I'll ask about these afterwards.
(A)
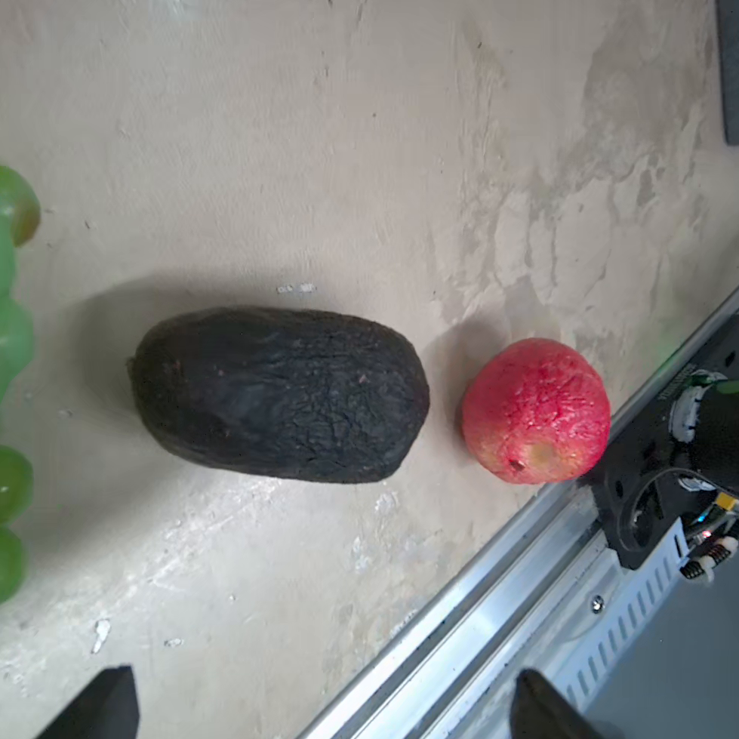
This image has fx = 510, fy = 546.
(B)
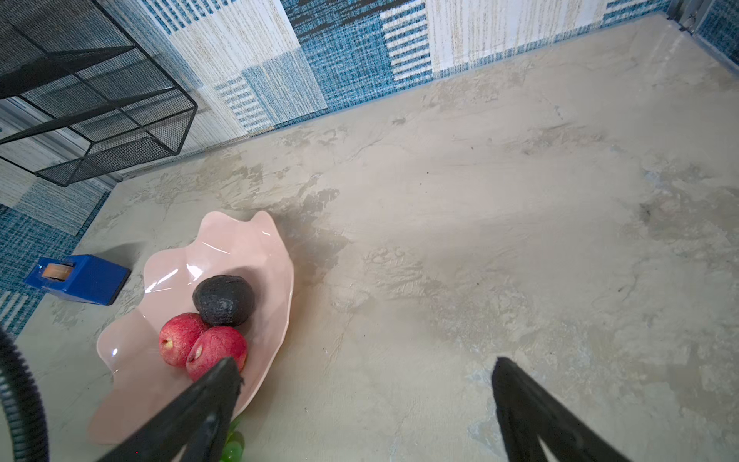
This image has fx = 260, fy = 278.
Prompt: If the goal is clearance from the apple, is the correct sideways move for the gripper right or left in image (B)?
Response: right

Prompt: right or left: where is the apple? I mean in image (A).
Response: right

